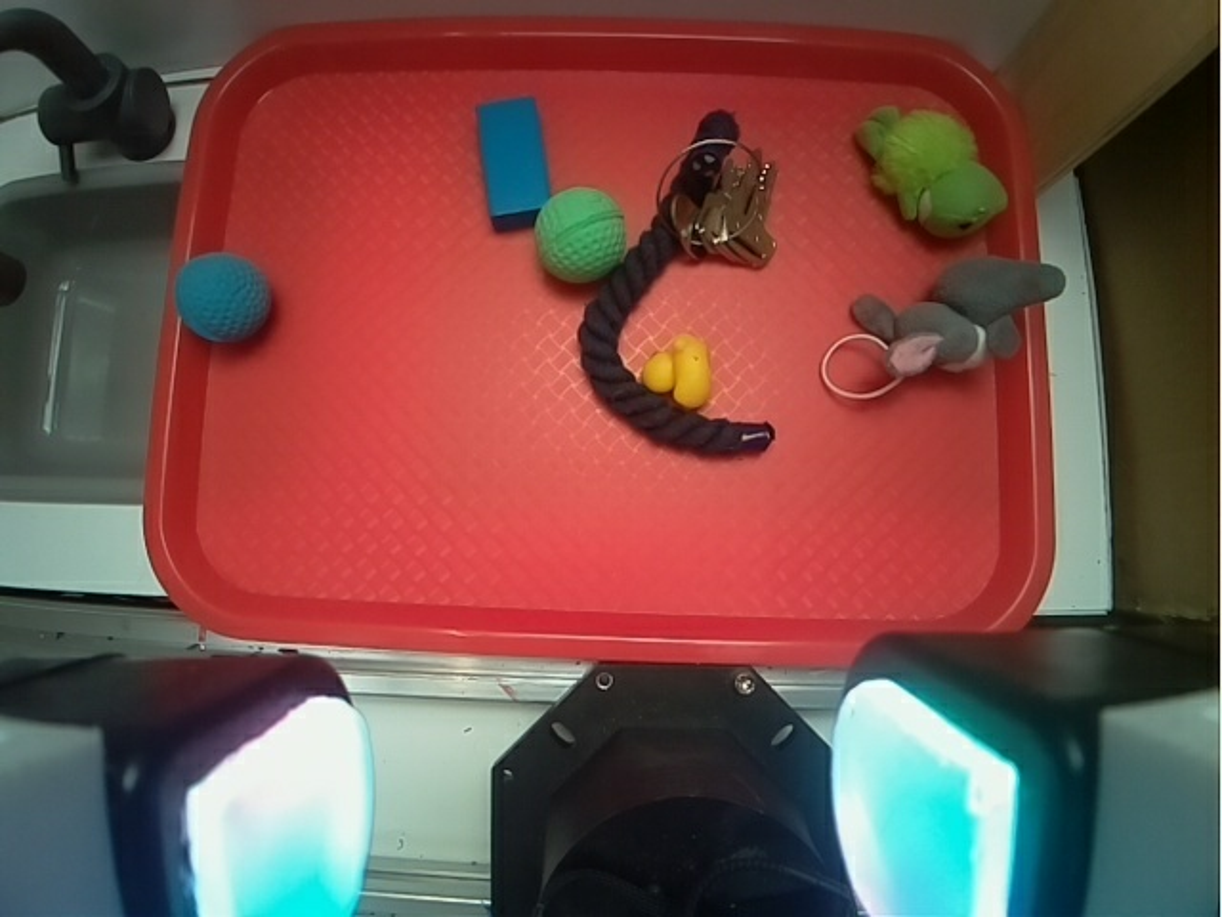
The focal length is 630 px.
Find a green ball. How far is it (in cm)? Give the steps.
Position in the image: (579, 235)
Edges: (581, 188), (581, 283)
Apparent size = 283 - 188 = 95 px
Real size ≈ 4.2 cm
Depth = focal length * real size / apparent size = 630 * 4.2 / 95 = 27.9 cm
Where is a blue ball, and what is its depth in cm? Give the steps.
Position in the image: (224, 298)
Edges: (176, 298), (270, 298)
Apparent size = 270 - 176 = 94 px
Real size ≈ 4.1 cm
Depth = focal length * real size / apparent size = 630 * 4.1 / 94 = 27.5 cm
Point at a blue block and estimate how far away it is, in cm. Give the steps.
Position in the image: (512, 161)
Edges: (506, 100), (523, 227)
Apparent size = sqrt((523 - 506)^2 + (227 - 100)^2) = 128 px
Real size ≈ 6.4 cm
Depth = focal length * real size / apparent size = 630 * 6.4 / 128 = 31.5 cm
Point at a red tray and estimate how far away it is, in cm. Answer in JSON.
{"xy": [571, 554], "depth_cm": 29.1}
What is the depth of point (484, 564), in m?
0.292
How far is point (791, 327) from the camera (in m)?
0.298
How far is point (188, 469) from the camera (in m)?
0.295
